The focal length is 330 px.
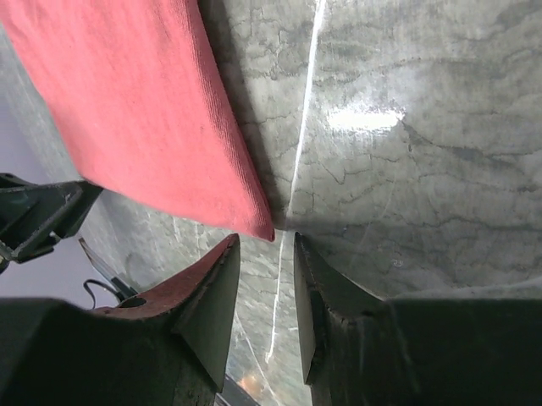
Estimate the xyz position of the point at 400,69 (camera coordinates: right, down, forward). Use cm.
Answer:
(3.1, -3.4, 8.4)

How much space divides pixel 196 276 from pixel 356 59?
0.076 m

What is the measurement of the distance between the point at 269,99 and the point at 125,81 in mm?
91

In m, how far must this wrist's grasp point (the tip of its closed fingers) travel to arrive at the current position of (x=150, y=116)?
0.089

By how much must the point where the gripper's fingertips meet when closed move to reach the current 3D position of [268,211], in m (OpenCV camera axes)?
(0.001, -0.014, 0.003)

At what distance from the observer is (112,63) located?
169 millimetres

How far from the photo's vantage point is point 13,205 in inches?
12.08

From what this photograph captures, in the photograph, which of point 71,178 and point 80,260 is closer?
point 71,178

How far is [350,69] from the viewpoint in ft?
0.309

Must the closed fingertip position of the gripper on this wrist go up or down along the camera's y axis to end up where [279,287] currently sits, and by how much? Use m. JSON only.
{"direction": "down", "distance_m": 0.030}

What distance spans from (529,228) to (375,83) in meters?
0.053

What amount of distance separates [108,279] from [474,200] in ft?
2.381

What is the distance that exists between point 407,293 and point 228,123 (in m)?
0.094

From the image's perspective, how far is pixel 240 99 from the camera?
133mm

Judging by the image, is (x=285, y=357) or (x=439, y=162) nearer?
(x=439, y=162)

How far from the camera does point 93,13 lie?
158 millimetres

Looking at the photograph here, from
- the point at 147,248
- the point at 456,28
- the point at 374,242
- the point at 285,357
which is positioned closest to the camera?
the point at 456,28

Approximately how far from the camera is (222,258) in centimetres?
11.5

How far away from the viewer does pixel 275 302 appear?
7.82 inches

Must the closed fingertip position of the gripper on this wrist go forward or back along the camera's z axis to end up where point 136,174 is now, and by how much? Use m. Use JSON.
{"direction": "forward", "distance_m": 0.077}

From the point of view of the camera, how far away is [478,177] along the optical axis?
84mm

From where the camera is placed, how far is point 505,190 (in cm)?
8.1

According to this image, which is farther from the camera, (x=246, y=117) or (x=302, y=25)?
(x=246, y=117)

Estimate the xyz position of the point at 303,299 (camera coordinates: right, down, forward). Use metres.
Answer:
(0.008, 0.033, 0.110)

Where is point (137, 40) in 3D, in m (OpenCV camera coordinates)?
(-0.061, -0.070, 0.143)

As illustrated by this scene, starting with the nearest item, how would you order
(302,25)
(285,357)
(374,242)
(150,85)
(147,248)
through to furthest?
(302,25) → (374,242) → (150,85) → (285,357) → (147,248)
